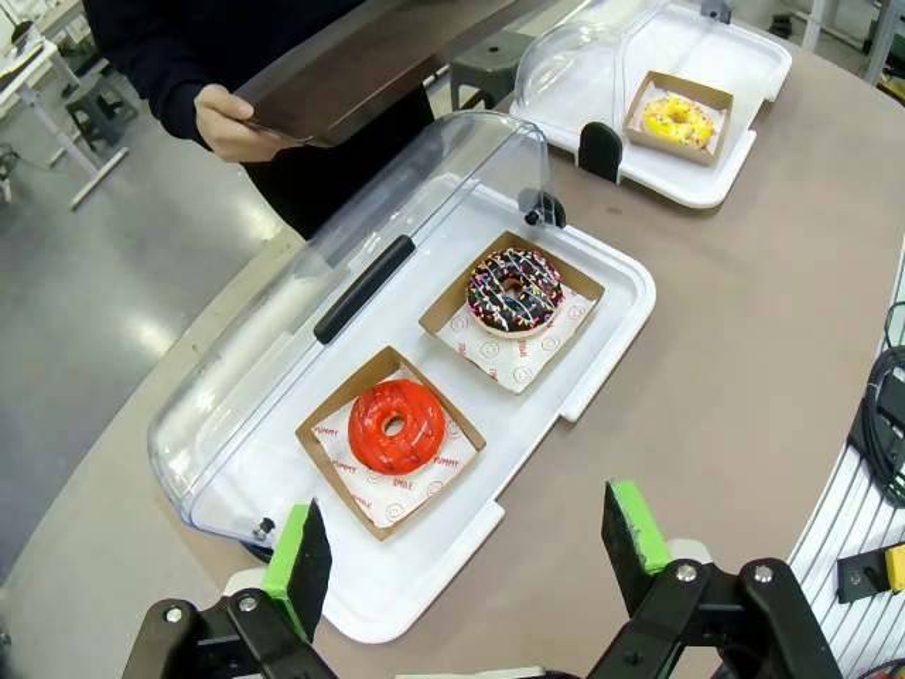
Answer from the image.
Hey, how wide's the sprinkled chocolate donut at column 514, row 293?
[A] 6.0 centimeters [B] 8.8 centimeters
[B]

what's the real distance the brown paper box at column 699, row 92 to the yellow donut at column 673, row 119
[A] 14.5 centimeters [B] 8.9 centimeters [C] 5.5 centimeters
[B]

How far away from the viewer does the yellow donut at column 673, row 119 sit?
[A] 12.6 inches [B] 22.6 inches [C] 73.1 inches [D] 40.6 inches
[B]

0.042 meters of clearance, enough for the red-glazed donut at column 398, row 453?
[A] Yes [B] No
[B]

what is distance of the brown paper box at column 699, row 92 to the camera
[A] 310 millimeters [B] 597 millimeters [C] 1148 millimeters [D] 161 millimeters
[B]

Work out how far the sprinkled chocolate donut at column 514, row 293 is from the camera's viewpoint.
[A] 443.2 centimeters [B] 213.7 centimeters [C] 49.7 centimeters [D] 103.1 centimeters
[C]

